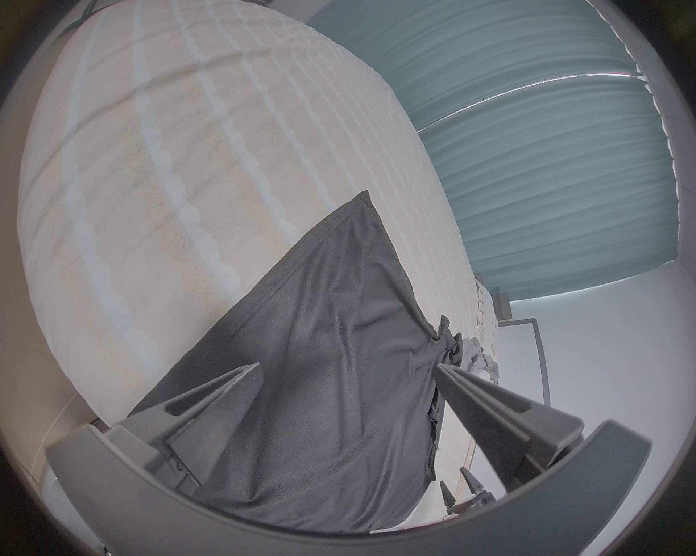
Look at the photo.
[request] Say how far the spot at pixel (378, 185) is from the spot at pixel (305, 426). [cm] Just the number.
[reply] 37.9
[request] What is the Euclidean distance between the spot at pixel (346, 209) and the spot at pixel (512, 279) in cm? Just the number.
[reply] 191.2
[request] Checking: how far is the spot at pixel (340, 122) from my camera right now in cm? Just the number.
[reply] 28.8
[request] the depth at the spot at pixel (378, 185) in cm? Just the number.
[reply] 33.5
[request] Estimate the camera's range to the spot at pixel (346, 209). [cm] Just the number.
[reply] 23.9
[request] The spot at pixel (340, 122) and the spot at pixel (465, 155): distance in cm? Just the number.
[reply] 135.5
